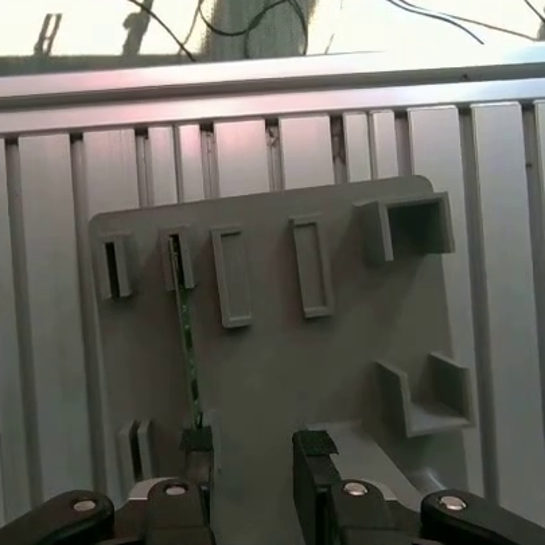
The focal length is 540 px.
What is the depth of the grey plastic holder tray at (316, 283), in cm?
32.0
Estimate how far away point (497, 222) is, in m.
0.324
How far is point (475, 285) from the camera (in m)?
0.325
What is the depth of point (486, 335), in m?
0.322
